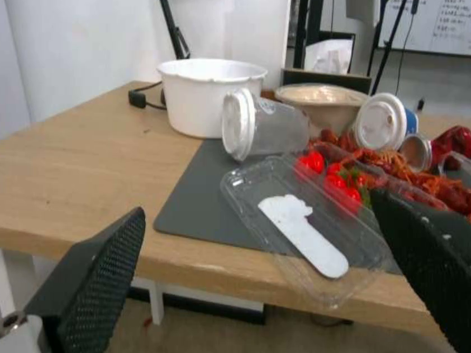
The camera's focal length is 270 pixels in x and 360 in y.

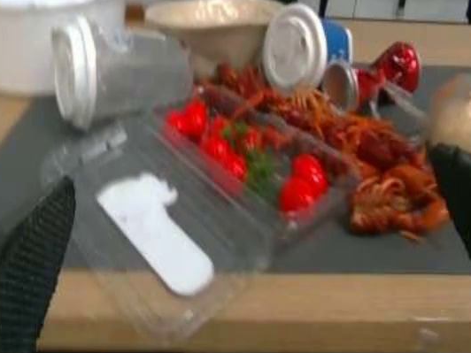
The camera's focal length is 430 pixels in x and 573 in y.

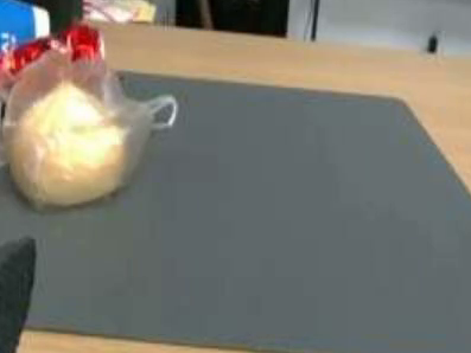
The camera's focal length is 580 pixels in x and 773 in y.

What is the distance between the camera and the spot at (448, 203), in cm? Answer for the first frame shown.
It's roughly 34.0 cm from the lens.

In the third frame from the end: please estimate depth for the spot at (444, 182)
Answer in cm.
The camera is 36.3 cm from the spot at (444, 182).

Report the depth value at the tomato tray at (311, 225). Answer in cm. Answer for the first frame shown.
It's 30.8 cm away.

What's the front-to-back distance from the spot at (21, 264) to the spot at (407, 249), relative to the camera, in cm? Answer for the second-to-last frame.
23.9 cm, approximately.

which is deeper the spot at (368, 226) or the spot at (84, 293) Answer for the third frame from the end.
the spot at (368, 226)

